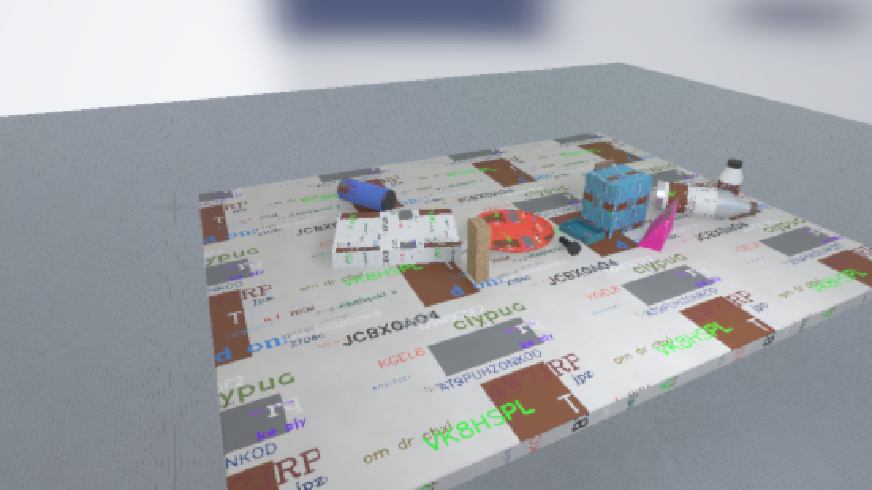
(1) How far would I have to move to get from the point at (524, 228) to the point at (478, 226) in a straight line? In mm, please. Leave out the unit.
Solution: 243
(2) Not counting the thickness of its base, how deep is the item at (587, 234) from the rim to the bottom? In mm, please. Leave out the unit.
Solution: 13
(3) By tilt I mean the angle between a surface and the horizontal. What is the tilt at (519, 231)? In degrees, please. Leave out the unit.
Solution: 0
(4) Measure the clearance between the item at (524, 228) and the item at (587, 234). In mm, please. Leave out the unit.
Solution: 19
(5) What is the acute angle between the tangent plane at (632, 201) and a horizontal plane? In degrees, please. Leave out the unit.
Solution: 90
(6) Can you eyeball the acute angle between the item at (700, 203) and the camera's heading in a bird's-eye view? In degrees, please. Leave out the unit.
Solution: 68
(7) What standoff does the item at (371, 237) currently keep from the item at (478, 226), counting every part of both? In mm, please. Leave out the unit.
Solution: 37
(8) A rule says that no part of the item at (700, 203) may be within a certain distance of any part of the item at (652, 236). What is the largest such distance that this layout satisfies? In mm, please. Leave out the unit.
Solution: 53
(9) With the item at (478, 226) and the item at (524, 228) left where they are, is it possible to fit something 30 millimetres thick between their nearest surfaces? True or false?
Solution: true
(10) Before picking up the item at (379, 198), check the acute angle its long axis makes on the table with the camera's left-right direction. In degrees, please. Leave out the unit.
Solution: 32
